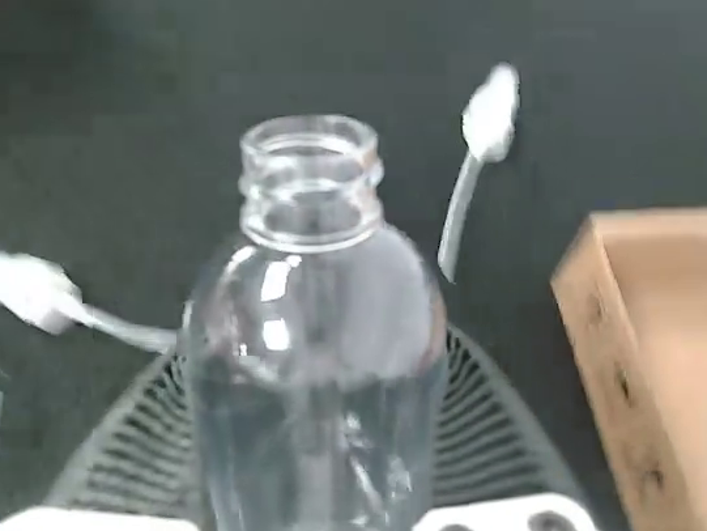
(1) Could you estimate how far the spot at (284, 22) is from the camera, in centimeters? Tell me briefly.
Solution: Seen from the camera, the spot at (284, 22) lies at a depth of 37.9 centimeters.
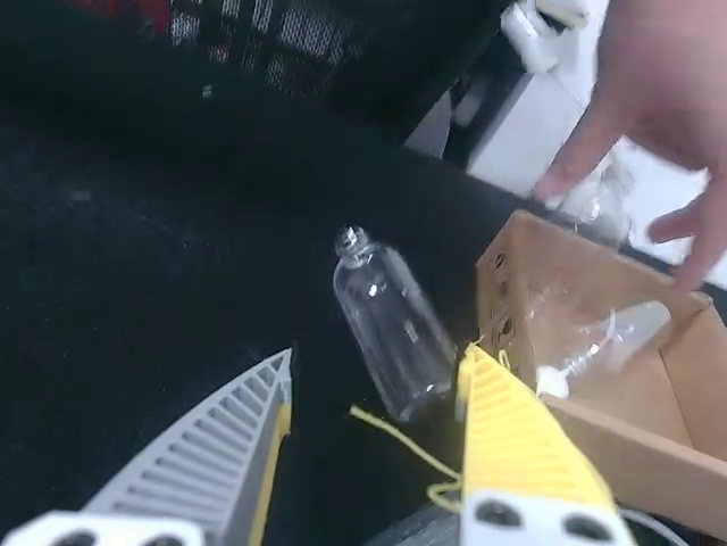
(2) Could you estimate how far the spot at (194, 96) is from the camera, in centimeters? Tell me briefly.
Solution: Seen from the camera, the spot at (194, 96) lies at a depth of 38.1 centimeters.
